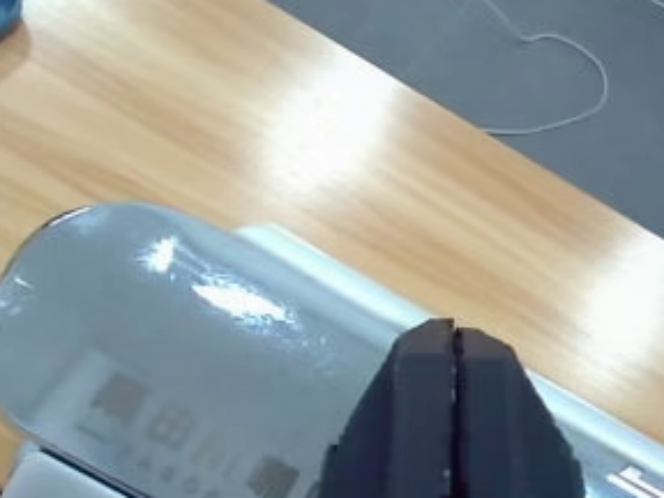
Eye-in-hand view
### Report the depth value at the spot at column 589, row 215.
46.7 centimeters.

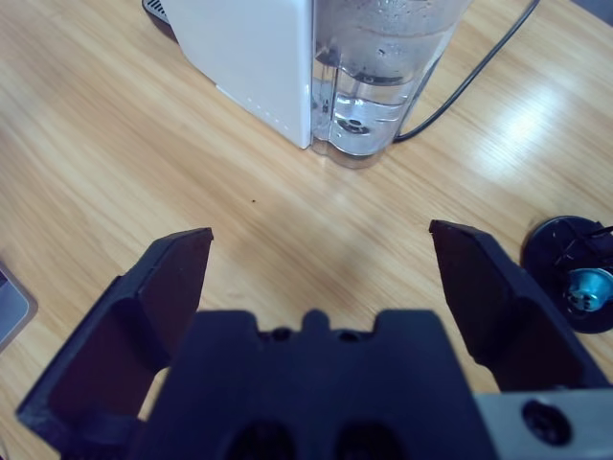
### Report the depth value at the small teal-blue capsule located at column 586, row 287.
22.6 centimeters.

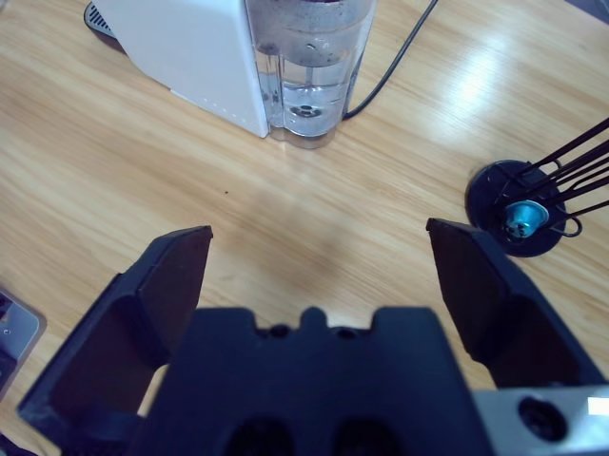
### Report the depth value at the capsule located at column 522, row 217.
27.1 centimeters.

